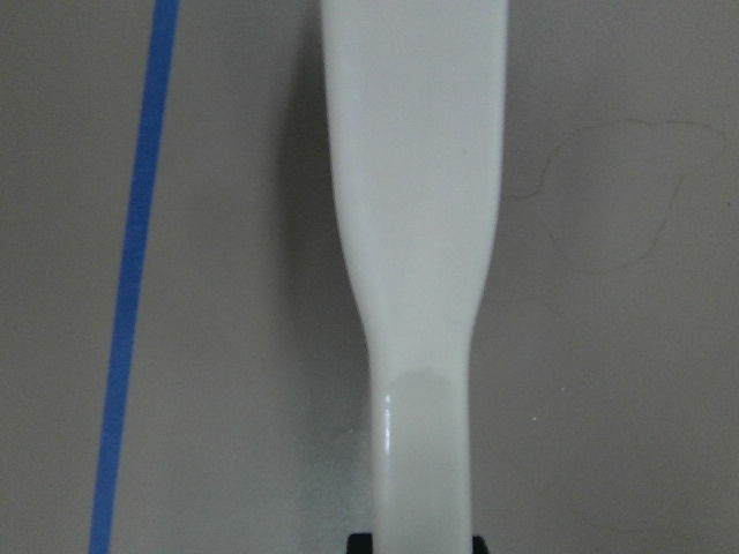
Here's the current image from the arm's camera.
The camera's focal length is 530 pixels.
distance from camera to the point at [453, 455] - 5.1 inches.
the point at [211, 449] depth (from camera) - 10.2 inches.
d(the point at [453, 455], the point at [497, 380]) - 5.1 inches.
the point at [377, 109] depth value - 4.9 inches.
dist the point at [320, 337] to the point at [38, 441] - 5.8 inches.
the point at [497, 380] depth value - 10.0 inches.
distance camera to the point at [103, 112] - 9.1 inches.
